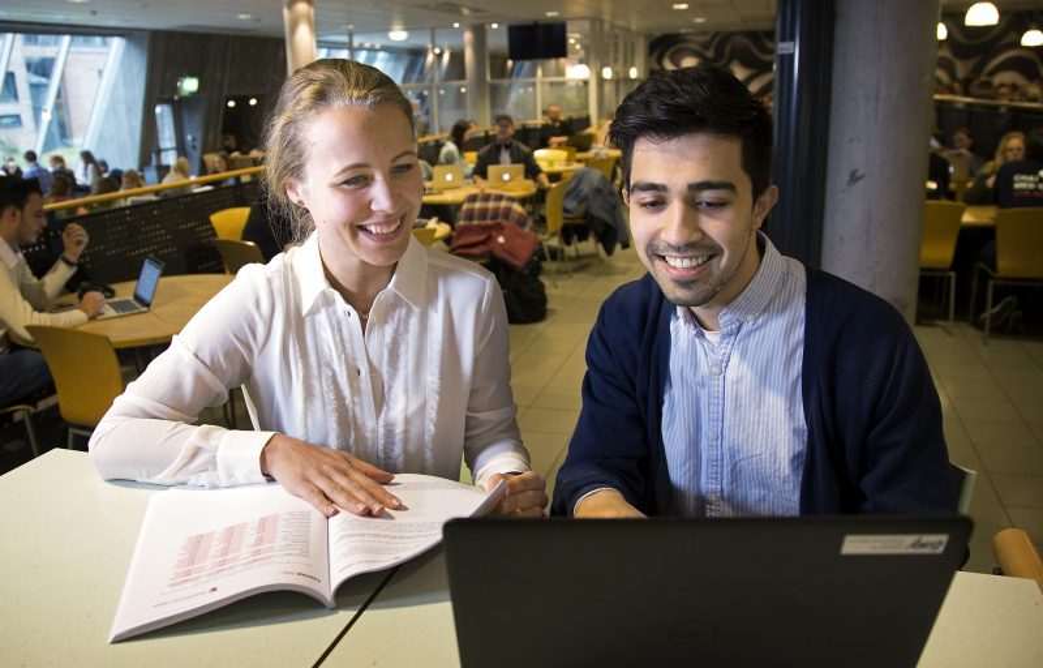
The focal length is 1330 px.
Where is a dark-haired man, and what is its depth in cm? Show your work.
Position in the image: (741, 343)
Endpoints: (635, 89), (807, 512)
Apparent size = sqrt((807 - 635)**2 + (512 - 89)**2) = 457 px
Actual size ~ 64.4 cm
Depth = focal length * actual size / apparent size = 1330 * 64.4 / 457 = 187.4 cm
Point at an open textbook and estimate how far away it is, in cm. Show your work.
Position in the image: (273, 544)
Endpoints: (128, 576), (503, 493)
Apparent size = sqrt((503 - 128)**2 + (576 - 493)**2) = 384 px
Actual size ~ 51.9 cm
Depth = focal length * actual size / apparent size = 1330 * 51.9 / 384 = 179.8 cm
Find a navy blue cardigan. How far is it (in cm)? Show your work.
Position in the image: (837, 398)
Endpoints: (583, 398), (939, 414)
Apparent size = sqrt((939 - 583)**2 + (414 - 398)**2) = 356 px
Actual size ~ 49.8 cm
Depth = focal length * actual size / apparent size = 1330 * 49.8 / 356 = 186.1 cm
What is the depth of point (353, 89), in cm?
204.6
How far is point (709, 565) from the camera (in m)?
1.320
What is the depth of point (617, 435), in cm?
199.4
